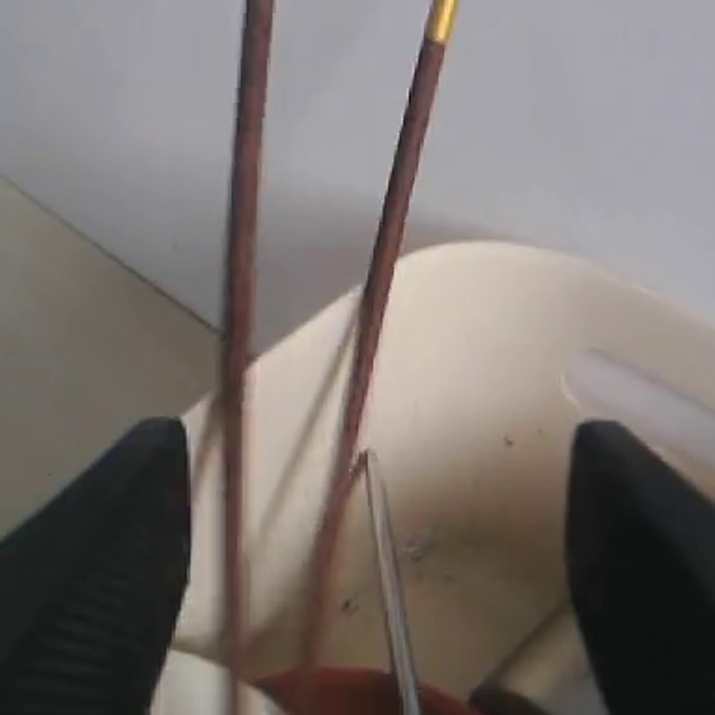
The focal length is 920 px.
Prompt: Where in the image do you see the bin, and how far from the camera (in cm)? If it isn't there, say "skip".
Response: (529, 361), 30.2 cm

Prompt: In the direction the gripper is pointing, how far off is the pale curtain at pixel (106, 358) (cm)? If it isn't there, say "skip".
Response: skip

